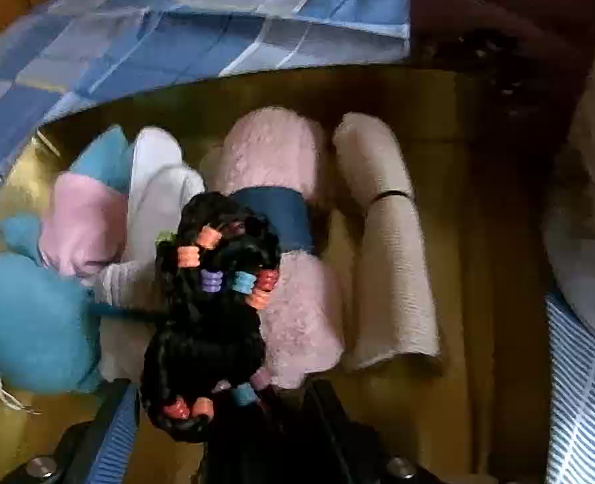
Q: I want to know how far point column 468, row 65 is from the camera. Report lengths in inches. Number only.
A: 7.6
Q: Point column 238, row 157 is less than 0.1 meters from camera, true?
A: no
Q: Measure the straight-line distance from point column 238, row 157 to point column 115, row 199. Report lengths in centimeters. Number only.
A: 7.4
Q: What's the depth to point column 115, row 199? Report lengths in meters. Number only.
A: 0.198
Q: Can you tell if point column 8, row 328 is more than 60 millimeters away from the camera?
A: yes
